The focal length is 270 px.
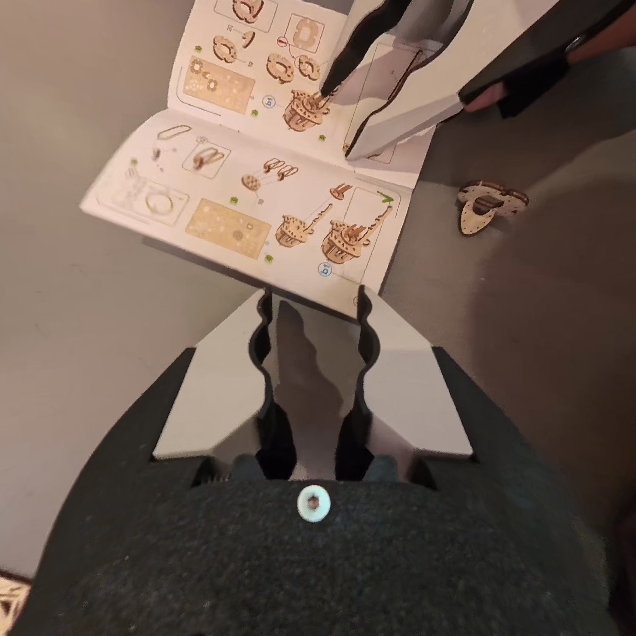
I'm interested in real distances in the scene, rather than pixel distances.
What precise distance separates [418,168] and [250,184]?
0.10m

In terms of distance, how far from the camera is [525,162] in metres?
0.17

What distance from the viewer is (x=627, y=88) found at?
0.16m

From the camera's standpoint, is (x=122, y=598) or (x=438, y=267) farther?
(x=438, y=267)

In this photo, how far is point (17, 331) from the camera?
6.95 inches

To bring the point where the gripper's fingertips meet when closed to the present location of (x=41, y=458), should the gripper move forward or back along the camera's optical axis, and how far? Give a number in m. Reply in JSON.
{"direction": "forward", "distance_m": 0.026}

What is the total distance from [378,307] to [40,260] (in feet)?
0.72

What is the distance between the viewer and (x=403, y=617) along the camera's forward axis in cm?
3.8

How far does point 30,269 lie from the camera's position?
0.17 metres

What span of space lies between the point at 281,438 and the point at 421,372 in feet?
0.41

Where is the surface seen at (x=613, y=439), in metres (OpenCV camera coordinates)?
(0.188, 0.077, 0.170)

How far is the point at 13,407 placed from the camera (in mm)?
178

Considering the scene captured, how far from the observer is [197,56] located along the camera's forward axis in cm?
16.7

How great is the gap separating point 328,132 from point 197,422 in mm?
179

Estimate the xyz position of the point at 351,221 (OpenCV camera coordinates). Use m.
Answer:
(0.020, -0.058, 0.161)

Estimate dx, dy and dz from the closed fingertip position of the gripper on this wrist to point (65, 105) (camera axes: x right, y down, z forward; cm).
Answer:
(-16.3, -12.2, 1.9)

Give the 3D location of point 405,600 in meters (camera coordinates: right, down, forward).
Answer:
(0.013, 0.042, 0.039)

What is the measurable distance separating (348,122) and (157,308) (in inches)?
6.72

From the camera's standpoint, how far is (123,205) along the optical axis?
0.476ft

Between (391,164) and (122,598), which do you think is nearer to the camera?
(122,598)

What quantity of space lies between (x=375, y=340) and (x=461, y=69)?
12.2cm

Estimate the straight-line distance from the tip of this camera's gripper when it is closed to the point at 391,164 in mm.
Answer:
95

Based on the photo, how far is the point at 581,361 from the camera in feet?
0.56

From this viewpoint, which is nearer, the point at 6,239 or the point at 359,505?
the point at 359,505

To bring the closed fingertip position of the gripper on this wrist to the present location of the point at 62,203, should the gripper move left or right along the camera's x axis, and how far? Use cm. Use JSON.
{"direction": "left", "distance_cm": 16.7}
